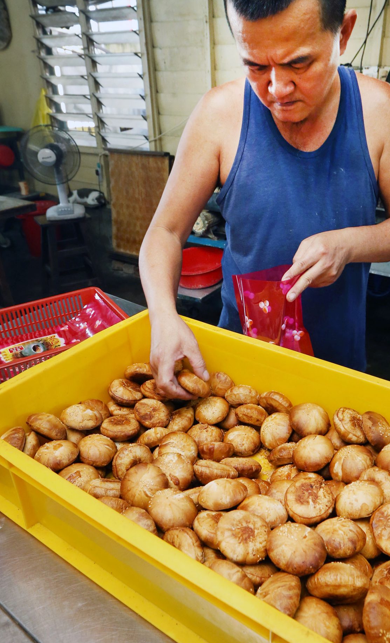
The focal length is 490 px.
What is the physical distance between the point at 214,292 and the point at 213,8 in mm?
3432

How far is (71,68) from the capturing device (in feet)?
23.3

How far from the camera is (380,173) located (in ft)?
5.14

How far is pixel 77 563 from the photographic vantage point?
1.05 meters

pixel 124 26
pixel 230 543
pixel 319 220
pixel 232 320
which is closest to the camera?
pixel 230 543

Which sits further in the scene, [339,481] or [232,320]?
[232,320]

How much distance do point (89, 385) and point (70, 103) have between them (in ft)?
22.7

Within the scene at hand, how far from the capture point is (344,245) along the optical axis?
1.34m

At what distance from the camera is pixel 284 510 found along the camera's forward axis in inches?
40.7

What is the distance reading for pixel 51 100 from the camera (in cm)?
760

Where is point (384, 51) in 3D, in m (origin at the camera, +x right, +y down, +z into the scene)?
(1.70, -2.42, 4.38)

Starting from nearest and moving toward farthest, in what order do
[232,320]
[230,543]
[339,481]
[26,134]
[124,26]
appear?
[230,543]
[339,481]
[232,320]
[26,134]
[124,26]

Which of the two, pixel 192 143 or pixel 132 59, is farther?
pixel 132 59

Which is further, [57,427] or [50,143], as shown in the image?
[50,143]

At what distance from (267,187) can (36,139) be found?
13.3 feet

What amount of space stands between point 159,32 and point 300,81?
5.43m

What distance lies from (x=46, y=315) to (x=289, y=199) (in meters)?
1.10

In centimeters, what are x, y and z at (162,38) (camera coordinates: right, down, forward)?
(-38, -330, 588)

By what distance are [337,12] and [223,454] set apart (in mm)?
1141

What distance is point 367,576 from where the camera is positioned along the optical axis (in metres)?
0.91

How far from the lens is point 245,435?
4.31ft

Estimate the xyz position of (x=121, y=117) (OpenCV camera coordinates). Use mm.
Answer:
(-972, -2726, 6723)

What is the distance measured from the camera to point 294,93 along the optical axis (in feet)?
4.16
